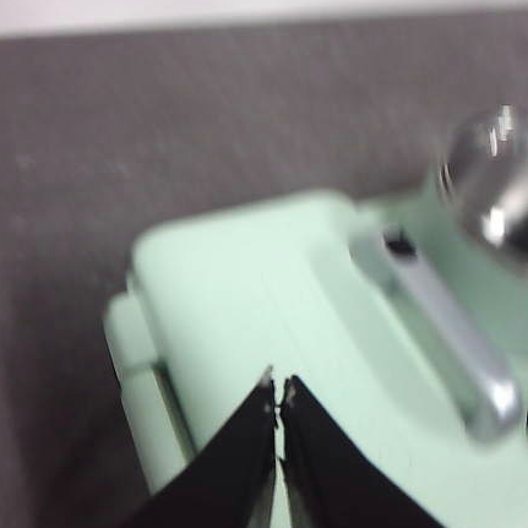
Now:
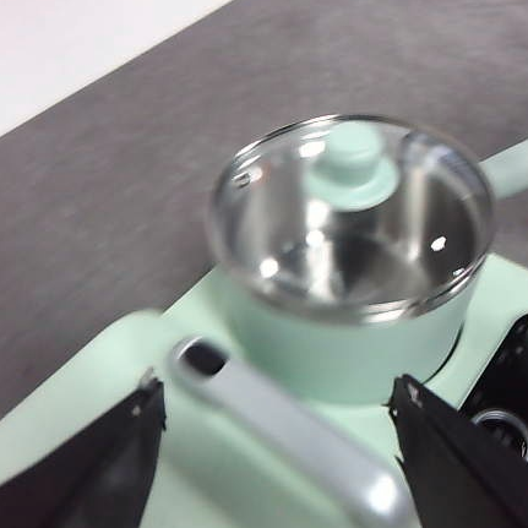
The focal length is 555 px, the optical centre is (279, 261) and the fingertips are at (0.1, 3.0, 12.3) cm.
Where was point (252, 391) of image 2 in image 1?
[431, 288]
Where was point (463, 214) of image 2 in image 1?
out of view
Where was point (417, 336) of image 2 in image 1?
out of view
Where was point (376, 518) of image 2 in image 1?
[492, 409]
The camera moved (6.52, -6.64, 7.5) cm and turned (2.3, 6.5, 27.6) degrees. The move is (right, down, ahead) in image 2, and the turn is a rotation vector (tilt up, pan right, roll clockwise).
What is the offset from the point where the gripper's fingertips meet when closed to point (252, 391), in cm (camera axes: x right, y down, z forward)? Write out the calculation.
In image 1: (431, 288)
Lens distortion: small
With the camera's turn undone = (431, 288) rotated by (-2.3, -6.5, -27.6) degrees = (368, 251)
Disparity in y = 251 - 391 = -140 px
Pixels from centre = 251 - 261 = -10 px
Depth = (focal length * move down - pixels from centre * move ahead) / disparity = (555 * (-6.64) - (-10) * 7.5) / (-140) = (-3685.2 - (-75)) / (-140) = -3610.2 / (-140) = 25.8 cm
Right of the camera = (x - centre x) * depth / focal length = (252 - 279) * 25.8 / 555 = -1.3 cm
Down from the camera = (y - centre y) * depth / focal length = (391 - 261) * 25.8 / 555 = 6.0 cm
Offset = (right, down, depth) - fingertips = (-1.3, 6.0, 25.8) - (0.1, 3.0, 12.3) = (-1.4, 3.0, 13.5) cm
Between the fingers? no
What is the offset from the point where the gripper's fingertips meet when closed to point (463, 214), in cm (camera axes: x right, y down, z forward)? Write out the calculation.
In image 1: out of view, so can't triangulate
Depth by eye ~ 32.1 cm
Right of the camera = (x - centre x) * depth / focal length = (463 - 279) * 32.1 / 555 = 10.6 cm
Down from the camera = (y - centre y) * depth / focal length = (214 - 261) * 32.1 / 555 = -2.7 cm
Offset = (right, down, depth) - fingertips = (10.6, -2.7, 32.1) - (0.1, 3.0, 12.3) = (10.5, -5.7, 19.8) cm
Between the fingers? no
